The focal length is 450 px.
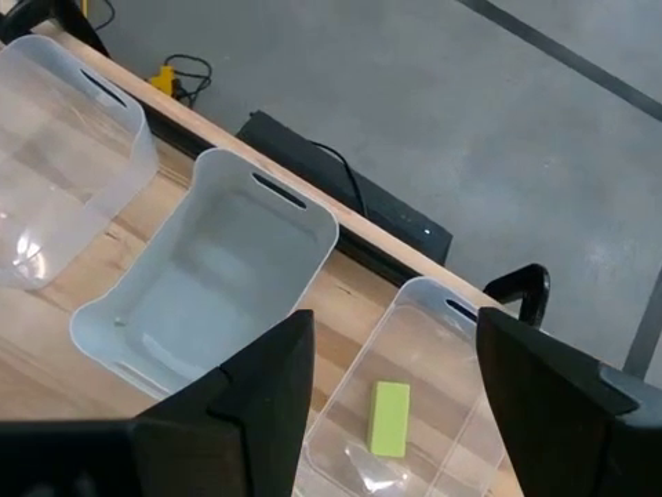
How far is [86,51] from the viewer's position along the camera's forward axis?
1.640 ft

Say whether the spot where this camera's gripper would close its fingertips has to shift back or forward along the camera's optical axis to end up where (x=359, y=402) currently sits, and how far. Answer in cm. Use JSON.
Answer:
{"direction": "forward", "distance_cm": 31.1}

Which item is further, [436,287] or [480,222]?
[480,222]

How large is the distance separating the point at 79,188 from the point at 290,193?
0.730 feet

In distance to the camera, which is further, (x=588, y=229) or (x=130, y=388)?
(x=588, y=229)

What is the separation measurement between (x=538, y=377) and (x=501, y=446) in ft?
1.316

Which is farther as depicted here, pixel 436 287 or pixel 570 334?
pixel 570 334

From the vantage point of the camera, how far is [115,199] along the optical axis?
0.457 m

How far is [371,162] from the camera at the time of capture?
1.459 meters

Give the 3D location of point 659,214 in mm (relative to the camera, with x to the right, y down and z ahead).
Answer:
(1149, -118, 1479)

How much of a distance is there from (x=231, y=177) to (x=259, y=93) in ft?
3.877

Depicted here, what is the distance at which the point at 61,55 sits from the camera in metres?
0.425

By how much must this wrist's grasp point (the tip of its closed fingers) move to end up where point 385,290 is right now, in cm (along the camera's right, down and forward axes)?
(3.8, 2.4, 34.1)

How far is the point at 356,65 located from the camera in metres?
1.564

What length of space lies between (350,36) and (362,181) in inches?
37.56

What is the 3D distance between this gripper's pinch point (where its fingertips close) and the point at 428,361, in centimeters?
34.6

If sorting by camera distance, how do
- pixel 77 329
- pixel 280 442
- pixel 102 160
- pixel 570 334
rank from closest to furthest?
1. pixel 280 442
2. pixel 77 329
3. pixel 102 160
4. pixel 570 334

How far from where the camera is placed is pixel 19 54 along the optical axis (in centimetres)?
46.4

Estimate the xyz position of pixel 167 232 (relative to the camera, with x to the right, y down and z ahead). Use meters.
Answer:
(-0.146, -0.014, 0.410)

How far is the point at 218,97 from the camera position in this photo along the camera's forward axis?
1492mm

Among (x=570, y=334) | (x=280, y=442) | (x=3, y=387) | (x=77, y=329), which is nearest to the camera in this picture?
(x=280, y=442)

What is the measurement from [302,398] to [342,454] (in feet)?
1.152

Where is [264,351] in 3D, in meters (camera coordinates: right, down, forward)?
(-0.012, 0.019, 0.082)

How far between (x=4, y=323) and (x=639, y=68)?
2.085 m

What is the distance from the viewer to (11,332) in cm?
41.6

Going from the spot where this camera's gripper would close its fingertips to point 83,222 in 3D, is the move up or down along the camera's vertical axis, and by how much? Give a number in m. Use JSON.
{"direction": "up", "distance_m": 0.044}

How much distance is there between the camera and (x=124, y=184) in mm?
460
